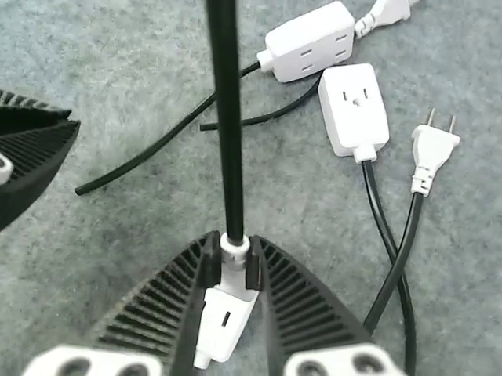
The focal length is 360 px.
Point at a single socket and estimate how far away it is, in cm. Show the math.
Location: (355, 106)
Edges: (343, 66), (365, 159)
Span in pixels = sqrt((365 - 343)^2 + (159 - 66)^2) = 96 px
Actual span: about 5.7 cm
Depth = focal length * actual span / span in pixels = 360 * 5.7 / 96 = 21.4 cm
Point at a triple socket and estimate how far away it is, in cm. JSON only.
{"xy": [307, 51], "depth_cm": 20.4}
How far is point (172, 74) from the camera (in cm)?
23.6
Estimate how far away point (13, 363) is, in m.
0.174
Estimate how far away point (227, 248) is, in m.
0.122
